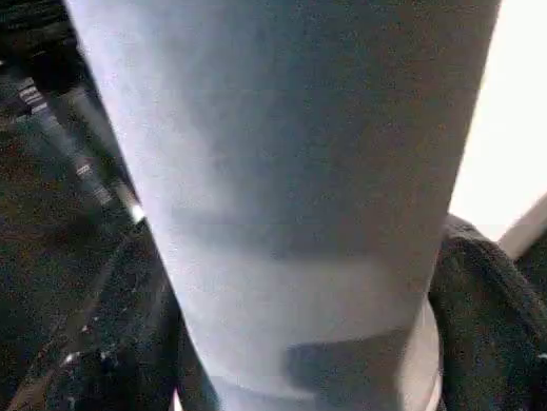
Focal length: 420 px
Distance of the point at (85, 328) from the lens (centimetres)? The camera is 6.1 centimetres from the point at (85, 328).
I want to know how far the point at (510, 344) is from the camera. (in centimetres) Looks like 6.6 centimetres.
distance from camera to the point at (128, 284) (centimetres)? That's 6.9 centimetres.
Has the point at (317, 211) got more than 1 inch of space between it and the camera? yes
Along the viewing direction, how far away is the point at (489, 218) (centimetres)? I'd estimate 16.4 centimetres.
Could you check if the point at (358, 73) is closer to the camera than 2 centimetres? no
